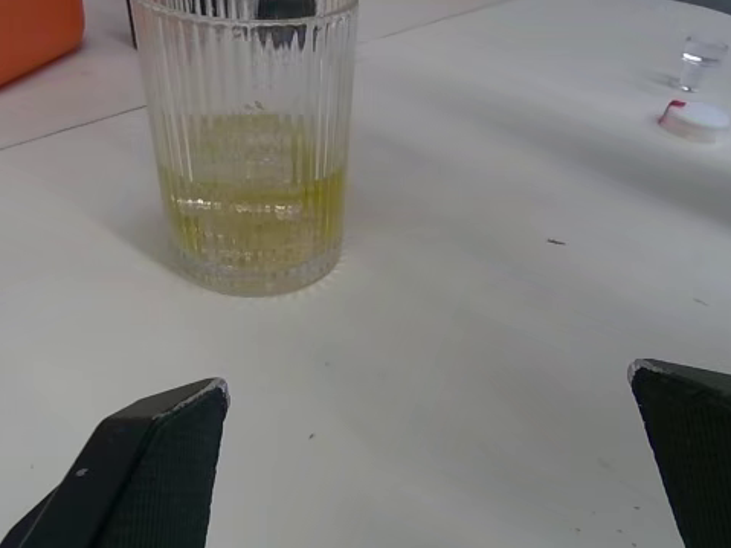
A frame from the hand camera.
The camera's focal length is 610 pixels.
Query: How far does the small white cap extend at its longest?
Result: about 3.9 cm
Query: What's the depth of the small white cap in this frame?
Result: about 35.7 cm
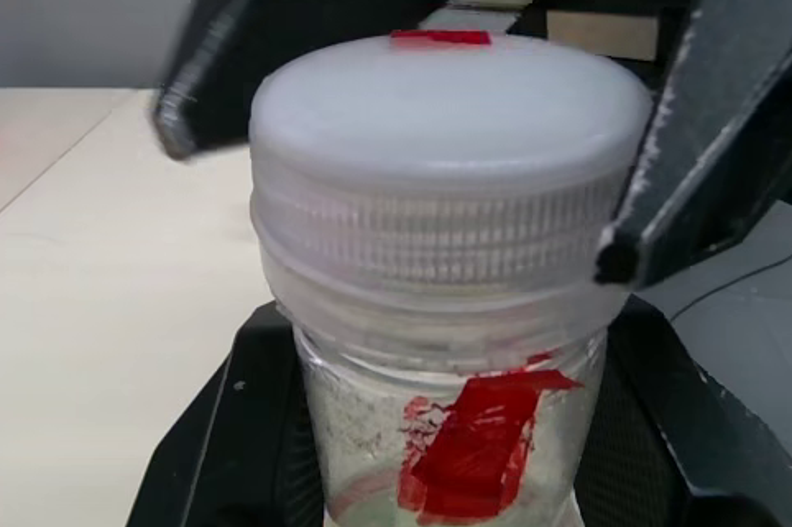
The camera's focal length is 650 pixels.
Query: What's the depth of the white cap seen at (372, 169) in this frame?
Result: about 5.1 cm
